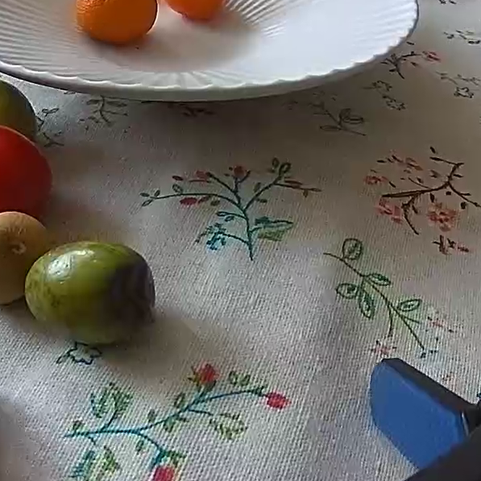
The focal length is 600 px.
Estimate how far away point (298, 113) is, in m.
0.236
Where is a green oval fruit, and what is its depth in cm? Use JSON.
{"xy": [92, 291], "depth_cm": 14.4}
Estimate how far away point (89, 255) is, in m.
0.148
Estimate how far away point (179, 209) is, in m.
0.195
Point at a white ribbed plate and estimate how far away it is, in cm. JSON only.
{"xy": [316, 6], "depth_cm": 26.6}
